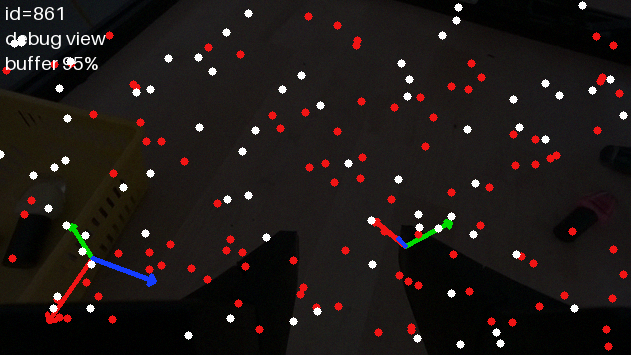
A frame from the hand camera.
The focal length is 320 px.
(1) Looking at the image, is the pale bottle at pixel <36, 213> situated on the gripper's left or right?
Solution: left
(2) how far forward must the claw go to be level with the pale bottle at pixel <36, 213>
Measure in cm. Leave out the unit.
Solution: 8.4
